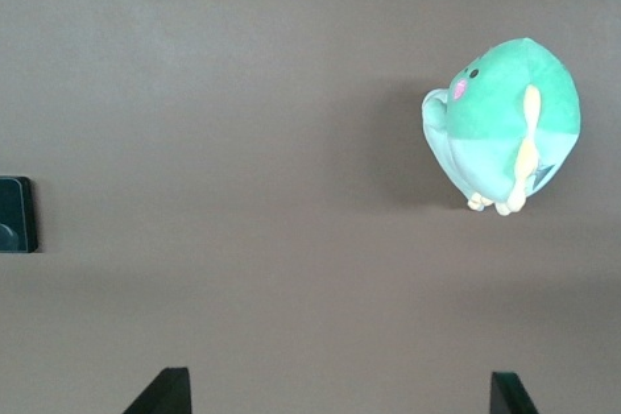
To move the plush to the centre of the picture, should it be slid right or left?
Left
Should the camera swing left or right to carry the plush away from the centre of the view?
Left
